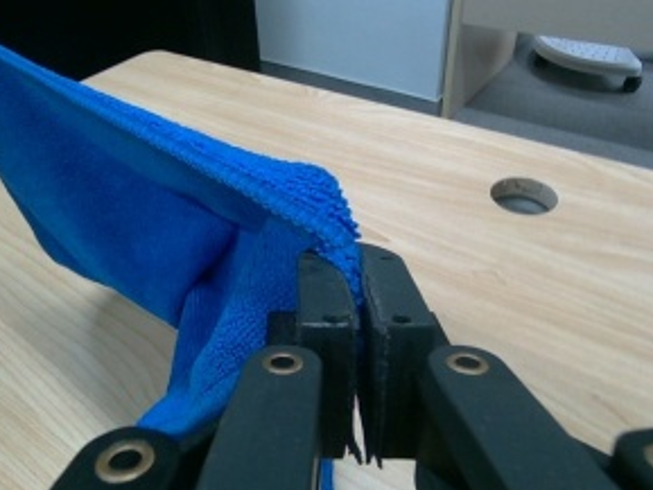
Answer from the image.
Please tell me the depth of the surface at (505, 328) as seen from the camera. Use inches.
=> 12
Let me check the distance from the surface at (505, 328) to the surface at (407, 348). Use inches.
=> 10
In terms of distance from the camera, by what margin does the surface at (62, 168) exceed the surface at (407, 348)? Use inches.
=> 5
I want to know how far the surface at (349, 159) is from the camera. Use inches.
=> 18
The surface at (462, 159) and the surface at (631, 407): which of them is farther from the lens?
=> surface at (462, 159)
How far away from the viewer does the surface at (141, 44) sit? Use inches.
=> 59
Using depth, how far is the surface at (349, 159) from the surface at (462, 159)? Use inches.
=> 4
